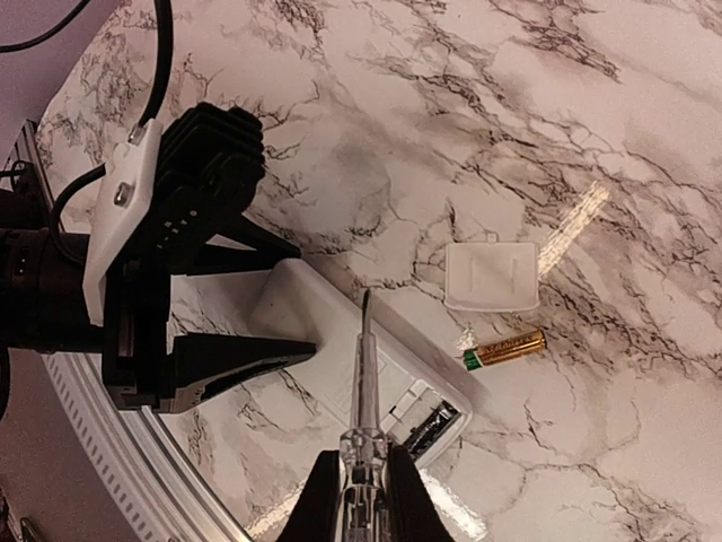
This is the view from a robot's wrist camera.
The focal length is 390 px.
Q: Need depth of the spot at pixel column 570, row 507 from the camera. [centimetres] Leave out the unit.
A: 16.2
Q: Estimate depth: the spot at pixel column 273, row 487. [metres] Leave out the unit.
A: 0.223
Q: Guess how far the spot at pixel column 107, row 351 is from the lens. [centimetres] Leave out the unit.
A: 12.3
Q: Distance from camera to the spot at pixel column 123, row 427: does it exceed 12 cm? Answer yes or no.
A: Yes.
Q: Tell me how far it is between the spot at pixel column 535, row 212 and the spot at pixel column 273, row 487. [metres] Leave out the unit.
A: 0.229
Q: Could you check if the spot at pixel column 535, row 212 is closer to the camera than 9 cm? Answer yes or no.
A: No.
